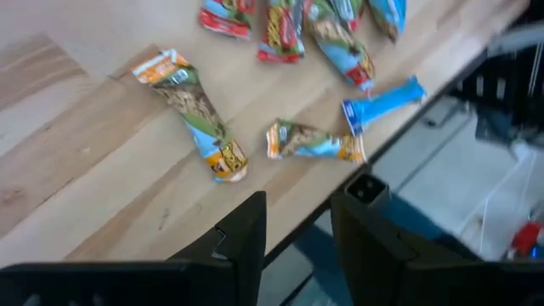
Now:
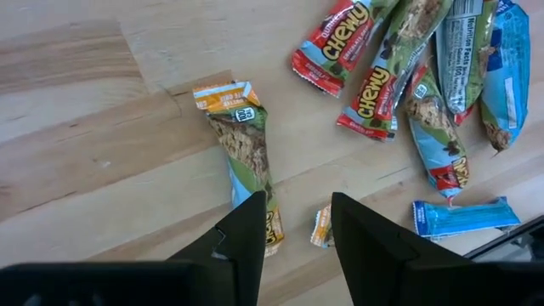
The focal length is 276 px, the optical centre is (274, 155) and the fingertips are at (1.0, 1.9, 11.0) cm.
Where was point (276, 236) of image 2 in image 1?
[241, 161]
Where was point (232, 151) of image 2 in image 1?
[181, 107]
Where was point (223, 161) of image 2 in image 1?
[177, 117]
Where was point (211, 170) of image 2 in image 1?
[171, 127]
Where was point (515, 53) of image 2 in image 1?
out of view
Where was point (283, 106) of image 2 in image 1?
[209, 59]
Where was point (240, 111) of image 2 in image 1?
[174, 75]
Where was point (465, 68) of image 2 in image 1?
out of view
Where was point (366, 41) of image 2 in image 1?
out of view
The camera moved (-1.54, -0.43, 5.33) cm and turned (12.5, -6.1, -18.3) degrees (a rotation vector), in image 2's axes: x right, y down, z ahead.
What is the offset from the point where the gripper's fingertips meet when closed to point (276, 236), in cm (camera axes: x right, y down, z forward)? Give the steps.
In image 1: (241, 161)
Lens distortion: small
With the camera's turn undone = (241, 161) rotated by (-12.5, 6.1, 18.3) degrees = (260, 215)
Disparity in y = 215 - 236 = -21 px
Pixels from centre = 215 - 155 = 60 px
Depth = (focal length · move down - pixels from centre · move ahead) / disparity = (276 · (-0.43) - 60 · 5.33) / (-21) = (-118.68 - 319.8) / (-21) = -438.48 / (-21) = 20.9 cm
Right of the camera = (x - centre x) · depth / focal length = (276 - 274) · 20.9 / 276 = 0.2 cm
Down from the camera = (y - centre y) · depth / focal length = (236 - 155) · 20.9 / 276 = 6.1 cm
From the fingertips = (right, down, depth) - fingertips = (0.2, 6.1, 20.9) - (1.0, 1.9, 11.0) = (-0.8, 4.2, 9.9) cm
Would closing now pinch that exact spot? no
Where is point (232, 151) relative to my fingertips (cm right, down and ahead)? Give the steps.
In image 1: (181, 107)
Lens distortion: small
With the camera's turn undone = (181, 107) rotated by (-12.5, 6.1, 18.3) degrees = (223, 146)
Disparity in x = 223 - 232 = -9 px, too small to triangulate
Estimated depth ≈ 16.1 cm
Right of the camera = (x - centre x) · depth / focal length = (232 - 274) · 16.1 / 276 = -2.5 cm
Down from the camera = (y - centre y) · depth / focal length = (151 - 155) · 16.1 / 276 = -0.2 cm
From the fingertips = (right, down, depth) - fingertips = (-2.5, -0.2, 16.1) - (1.0, 1.9, 11.0) = (-3.5, -2.1, 5.1) cm
Would closing now pinch that exact spot? no
